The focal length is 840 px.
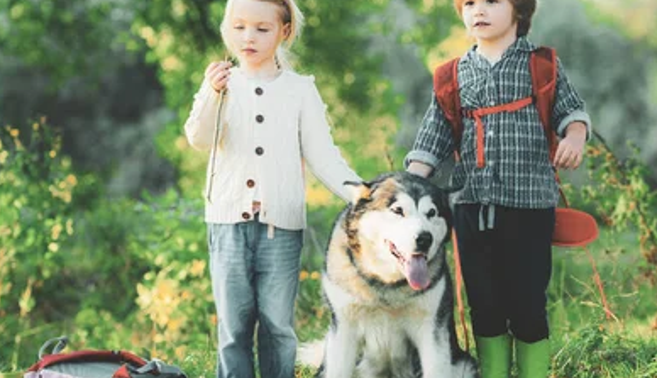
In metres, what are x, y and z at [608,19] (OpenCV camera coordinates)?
(8.37, -5.07, 25.41)

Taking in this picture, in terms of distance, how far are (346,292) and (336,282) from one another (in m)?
0.07

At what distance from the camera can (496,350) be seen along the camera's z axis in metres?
3.48

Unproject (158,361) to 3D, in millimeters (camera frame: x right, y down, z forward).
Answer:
(-673, 682, 3300)

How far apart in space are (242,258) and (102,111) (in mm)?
17705

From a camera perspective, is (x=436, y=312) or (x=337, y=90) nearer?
(x=436, y=312)

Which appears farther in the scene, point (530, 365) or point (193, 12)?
point (193, 12)

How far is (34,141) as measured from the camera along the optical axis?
5585mm

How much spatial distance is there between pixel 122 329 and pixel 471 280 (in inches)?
126

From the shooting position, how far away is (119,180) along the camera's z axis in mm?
19148

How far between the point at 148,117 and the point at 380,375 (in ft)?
57.0

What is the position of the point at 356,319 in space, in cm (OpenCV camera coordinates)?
(11, 50, 326)

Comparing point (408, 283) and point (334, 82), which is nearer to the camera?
point (408, 283)

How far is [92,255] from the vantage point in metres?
7.41

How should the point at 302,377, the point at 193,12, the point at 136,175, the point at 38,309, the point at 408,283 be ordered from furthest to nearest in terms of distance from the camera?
the point at 136,175
the point at 193,12
the point at 38,309
the point at 302,377
the point at 408,283

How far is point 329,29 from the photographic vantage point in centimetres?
1156

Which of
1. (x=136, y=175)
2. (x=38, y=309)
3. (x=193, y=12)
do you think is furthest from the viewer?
(x=136, y=175)

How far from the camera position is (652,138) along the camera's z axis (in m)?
19.5

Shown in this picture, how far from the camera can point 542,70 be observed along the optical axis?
3265mm

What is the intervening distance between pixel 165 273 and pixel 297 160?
7.27ft

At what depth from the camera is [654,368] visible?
3.71 meters

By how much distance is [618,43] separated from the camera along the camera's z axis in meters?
21.2

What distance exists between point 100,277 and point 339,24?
6.04 meters
